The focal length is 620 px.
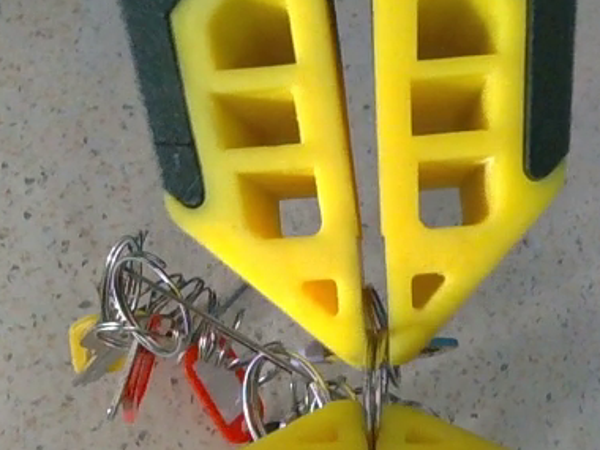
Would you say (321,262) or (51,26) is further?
(51,26)

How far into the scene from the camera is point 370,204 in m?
0.313

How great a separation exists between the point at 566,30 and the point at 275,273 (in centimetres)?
5.1

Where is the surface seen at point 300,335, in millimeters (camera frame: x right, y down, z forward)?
(1, 49, 280)

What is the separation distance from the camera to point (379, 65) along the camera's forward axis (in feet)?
0.255

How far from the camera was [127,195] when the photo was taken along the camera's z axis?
29.0 cm

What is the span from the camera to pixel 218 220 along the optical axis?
88 millimetres

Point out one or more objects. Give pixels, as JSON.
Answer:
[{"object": "thin wire keyring", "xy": [376, 367]}]

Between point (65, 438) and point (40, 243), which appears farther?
point (40, 243)

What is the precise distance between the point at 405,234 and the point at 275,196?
23mm

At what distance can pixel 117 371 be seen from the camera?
10.11 inches

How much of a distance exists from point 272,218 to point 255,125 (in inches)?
0.57

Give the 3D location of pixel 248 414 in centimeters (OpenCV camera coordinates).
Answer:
(-2.0, 7.6, 25.5)

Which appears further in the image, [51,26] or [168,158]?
[51,26]

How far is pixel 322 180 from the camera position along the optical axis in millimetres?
85

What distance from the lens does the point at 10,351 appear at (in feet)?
0.831

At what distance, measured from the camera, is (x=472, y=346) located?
0.294m

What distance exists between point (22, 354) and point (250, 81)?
0.211 m
